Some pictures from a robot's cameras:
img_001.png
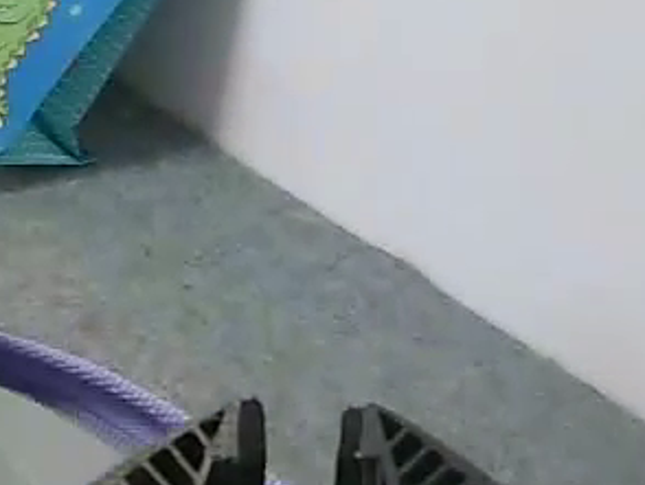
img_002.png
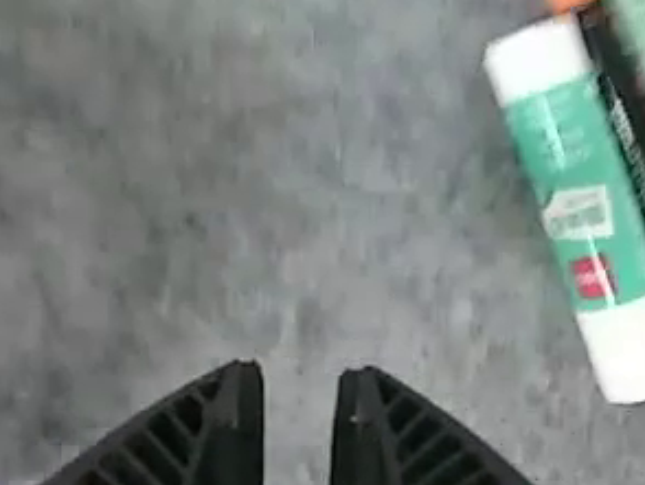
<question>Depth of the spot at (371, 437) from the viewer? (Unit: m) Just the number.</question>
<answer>0.12</answer>
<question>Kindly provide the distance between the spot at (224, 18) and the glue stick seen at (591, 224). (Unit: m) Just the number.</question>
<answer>0.09</answer>
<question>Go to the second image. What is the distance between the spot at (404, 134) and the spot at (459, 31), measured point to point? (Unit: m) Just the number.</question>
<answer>0.03</answer>
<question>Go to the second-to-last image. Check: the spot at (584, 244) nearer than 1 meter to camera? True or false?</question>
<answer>true</answer>
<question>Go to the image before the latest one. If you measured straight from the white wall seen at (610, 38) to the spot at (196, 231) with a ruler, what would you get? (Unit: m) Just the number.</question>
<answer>0.24</answer>
